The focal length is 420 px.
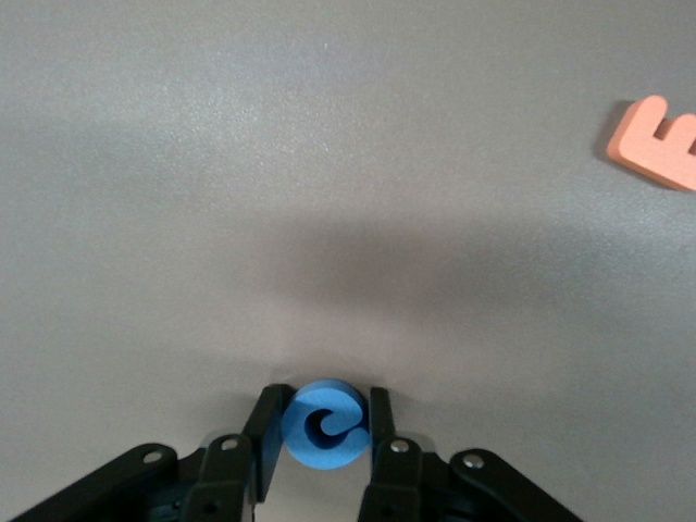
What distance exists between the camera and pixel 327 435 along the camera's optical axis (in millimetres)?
156

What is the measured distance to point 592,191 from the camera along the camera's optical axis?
14.1cm

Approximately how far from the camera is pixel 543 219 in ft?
0.47

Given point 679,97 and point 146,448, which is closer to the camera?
point 146,448

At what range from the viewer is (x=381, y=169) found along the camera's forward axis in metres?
0.14

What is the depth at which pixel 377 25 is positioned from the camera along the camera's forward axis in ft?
0.45

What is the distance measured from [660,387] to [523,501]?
0.09 metres

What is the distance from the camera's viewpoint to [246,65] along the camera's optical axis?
0.14 metres

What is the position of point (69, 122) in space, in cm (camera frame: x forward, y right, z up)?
(14.6, -9.8, 5.0)

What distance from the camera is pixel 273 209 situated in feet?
0.48

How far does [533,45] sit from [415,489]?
136 millimetres

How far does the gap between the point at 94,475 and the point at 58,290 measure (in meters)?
0.08

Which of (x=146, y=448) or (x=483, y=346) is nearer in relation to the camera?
(x=146, y=448)

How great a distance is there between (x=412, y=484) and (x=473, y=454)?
22 millimetres

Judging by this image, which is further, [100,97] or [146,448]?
[100,97]

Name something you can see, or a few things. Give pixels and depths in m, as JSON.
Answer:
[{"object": "round blue letter", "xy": [324, 424], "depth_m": 0.149}]

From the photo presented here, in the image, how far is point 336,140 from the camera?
0.14 meters

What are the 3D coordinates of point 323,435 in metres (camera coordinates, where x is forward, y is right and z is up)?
(0.156, -0.010, -0.063)
